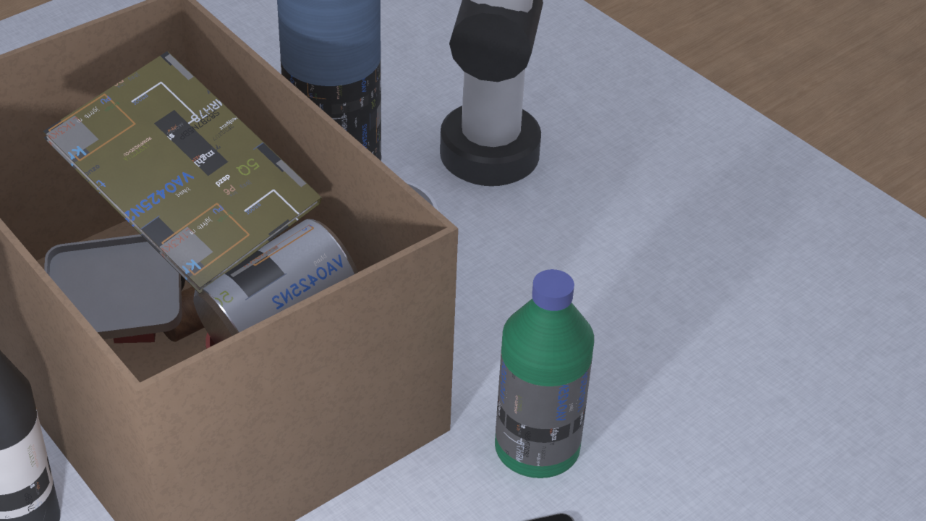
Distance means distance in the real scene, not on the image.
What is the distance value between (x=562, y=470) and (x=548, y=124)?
1.459ft

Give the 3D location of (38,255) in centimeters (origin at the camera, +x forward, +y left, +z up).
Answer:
(137.9, 37.7, 0.4)

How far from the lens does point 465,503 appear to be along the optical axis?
3.944 ft

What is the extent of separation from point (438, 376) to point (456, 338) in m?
0.135

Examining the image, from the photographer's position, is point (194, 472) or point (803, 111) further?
point (803, 111)

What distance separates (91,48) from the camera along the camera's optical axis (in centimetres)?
128.7

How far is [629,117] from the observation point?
61.58 inches

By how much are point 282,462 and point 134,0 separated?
739 millimetres

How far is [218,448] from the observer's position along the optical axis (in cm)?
107.1

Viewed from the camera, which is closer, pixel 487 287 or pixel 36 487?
pixel 36 487

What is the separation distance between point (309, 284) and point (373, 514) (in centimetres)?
18.6

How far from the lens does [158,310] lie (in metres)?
1.284

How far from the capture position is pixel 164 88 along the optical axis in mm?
1229

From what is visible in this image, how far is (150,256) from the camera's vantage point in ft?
4.323

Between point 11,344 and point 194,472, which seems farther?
point 11,344

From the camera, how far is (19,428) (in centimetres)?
107.8

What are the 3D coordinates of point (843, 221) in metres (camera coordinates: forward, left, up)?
(1.459, -0.358, 0.037)
